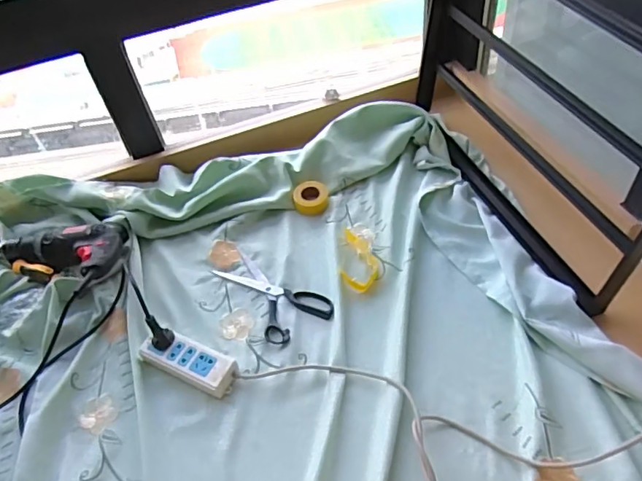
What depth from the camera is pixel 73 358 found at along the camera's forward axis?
0.829 m

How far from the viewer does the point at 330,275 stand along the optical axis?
880 mm

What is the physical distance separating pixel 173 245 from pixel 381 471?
0.560 meters

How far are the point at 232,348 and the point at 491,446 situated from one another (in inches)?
16.01

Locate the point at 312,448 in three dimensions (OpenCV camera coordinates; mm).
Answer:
(-12, 286, 700)

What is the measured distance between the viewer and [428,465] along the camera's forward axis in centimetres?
65.0

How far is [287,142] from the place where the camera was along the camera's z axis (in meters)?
1.231

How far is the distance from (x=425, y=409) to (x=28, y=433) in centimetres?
57.5

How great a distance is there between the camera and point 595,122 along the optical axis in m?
0.688

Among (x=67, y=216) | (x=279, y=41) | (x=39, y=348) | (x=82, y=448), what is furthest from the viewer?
(x=279, y=41)

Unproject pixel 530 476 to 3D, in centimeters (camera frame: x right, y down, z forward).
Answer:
(26.2, 29.6, 64.1)

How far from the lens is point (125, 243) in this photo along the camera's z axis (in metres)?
0.971

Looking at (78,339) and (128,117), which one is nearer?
(78,339)

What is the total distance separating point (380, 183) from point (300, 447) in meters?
0.534

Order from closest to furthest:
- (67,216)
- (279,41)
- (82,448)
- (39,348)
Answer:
(82,448)
(39,348)
(67,216)
(279,41)

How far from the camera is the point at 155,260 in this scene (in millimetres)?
958

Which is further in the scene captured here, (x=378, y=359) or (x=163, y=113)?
(x=163, y=113)

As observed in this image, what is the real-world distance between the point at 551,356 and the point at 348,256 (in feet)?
1.157

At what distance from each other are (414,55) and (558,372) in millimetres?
761

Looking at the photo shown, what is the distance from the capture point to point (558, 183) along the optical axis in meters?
0.797

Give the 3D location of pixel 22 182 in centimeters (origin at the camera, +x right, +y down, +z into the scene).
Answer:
(-59.7, -11.6, 102.2)

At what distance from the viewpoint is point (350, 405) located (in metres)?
0.735

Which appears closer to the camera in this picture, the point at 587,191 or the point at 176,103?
the point at 587,191
